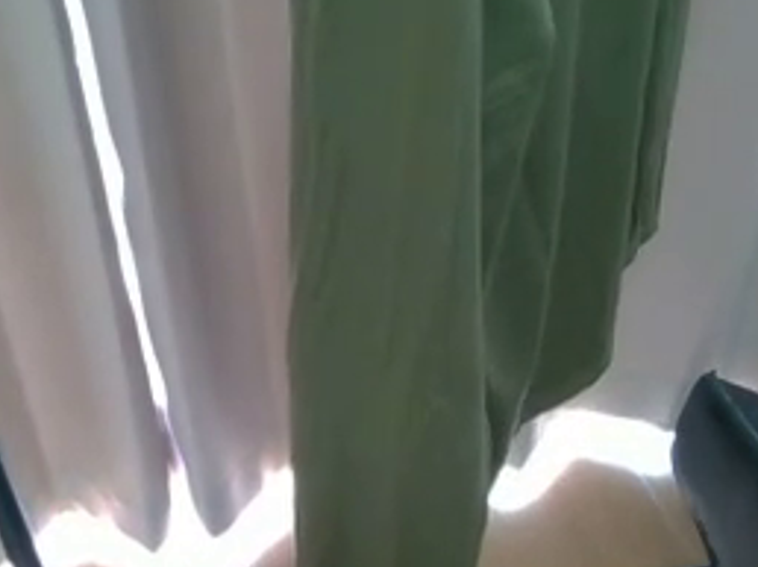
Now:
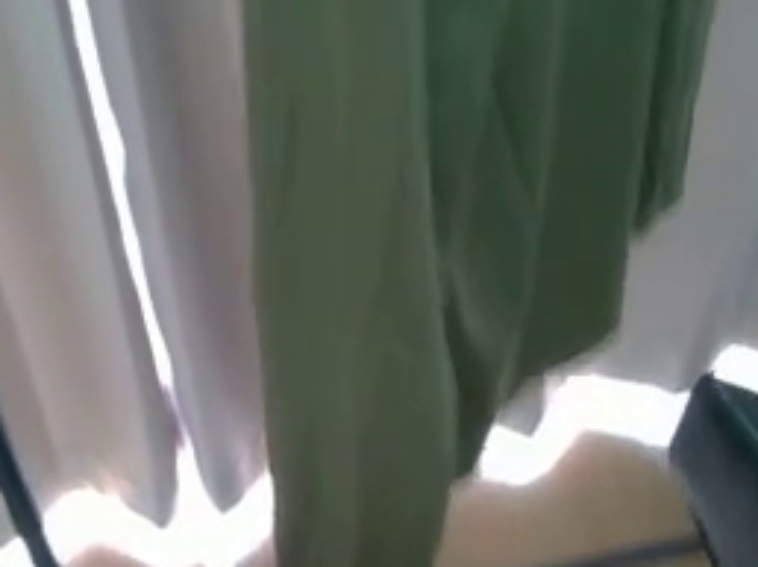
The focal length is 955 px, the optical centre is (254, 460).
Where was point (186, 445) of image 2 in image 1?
[178, 466]
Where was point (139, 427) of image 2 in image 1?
[133, 447]
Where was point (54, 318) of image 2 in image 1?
[50, 347]
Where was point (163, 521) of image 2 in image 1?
[154, 544]
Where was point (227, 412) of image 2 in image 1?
[219, 433]
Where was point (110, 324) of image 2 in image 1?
[106, 353]
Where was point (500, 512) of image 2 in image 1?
[492, 543]
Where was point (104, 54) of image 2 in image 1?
[107, 88]
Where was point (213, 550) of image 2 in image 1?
out of view
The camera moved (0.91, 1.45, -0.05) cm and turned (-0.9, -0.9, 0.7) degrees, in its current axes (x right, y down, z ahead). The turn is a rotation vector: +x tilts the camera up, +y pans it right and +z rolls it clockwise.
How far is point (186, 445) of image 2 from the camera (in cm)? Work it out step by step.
In image 1: (178, 466)
Lens distortion: small
Without the rotation = (178, 466) rotated by (0.9, 0.9, -0.7) degrees = (193, 452)
Shift in x = 193 - 186 = 7 px, too small to triangulate
Depth ≈ 100.9 cm
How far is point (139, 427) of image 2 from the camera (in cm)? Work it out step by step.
In image 1: (133, 447)
Lens distortion: small
Without the rotation = (133, 447) rotated by (0.9, 0.9, -0.7) degrees = (148, 433)
Shift in x = 148 - 139 = 9 px, too small to triangulate
Depth ≈ 97.4 cm
